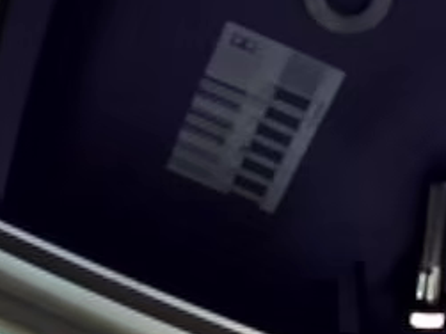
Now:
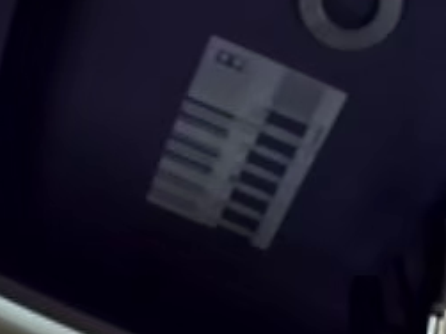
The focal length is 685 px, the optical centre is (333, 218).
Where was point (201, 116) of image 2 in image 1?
[217, 92]
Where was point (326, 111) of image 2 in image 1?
[326, 88]
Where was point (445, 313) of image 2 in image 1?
[433, 270]
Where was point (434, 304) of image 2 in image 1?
[423, 262]
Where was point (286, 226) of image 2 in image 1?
[291, 191]
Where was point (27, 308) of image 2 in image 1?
[52, 272]
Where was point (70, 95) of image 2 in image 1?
[100, 73]
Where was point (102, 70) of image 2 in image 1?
[129, 51]
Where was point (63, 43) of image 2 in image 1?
[94, 28]
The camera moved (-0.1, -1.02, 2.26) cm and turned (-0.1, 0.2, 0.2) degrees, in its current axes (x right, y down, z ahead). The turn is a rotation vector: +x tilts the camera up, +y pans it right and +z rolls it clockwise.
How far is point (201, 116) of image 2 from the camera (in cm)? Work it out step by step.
In image 1: (217, 92)
Lens distortion: small
Corrected for the turn = (217, 92) rotated by (0.1, -0.2, -0.2) degrees = (214, 91)
Shift in y = 91 - 116 = -25 px
Pixels from centre = 91 - 218 = -127 px
Depth = (focal length × move down - pixels from centre × move ahead) / shift = (685 × (-1.02) - (-127) × 2.26) / (-25) = (-698.7 - (-287.02)) / (-25) = -411.68 / (-25) = 16.5 cm
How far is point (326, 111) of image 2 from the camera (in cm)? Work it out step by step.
In image 1: (326, 88)
Lens distortion: small
Corrected for the turn = (326, 88) rotated by (0.1, -0.2, -0.2) degrees = (323, 87)
Shift in y = 87 - 111 = -24 px
Pixels from centre = 87 - 218 = -131 px
Depth = (focal length × move down - pixels from centre × move ahead) / shift = (685 × (-1.02) - (-131) × 2.26) / (-24) = (-698.7 - (-296.06)) / (-24) = -402.64 / (-24) = 16.8 cm
